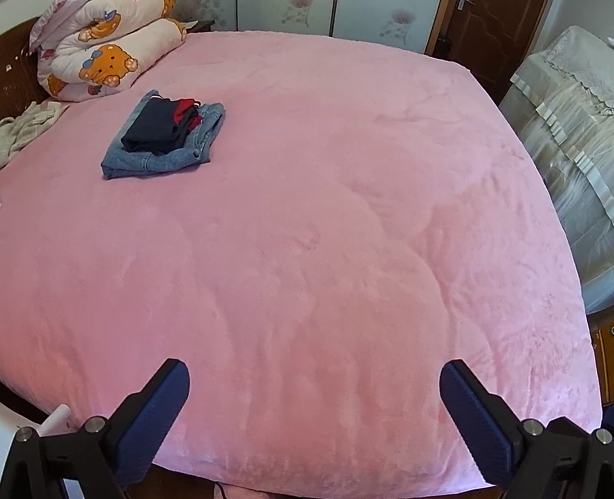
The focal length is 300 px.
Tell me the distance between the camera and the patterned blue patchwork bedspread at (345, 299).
I can't answer that: there isn't a patterned blue patchwork bedspread in the photo.

